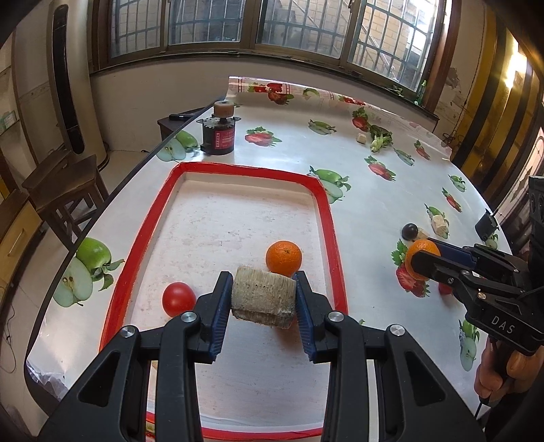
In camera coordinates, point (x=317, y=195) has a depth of 28.4 centimeters.
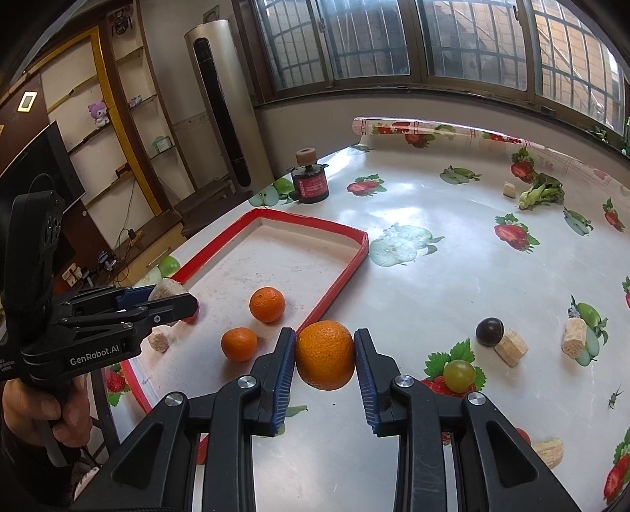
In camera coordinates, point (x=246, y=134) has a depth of 174.5 centimeters.
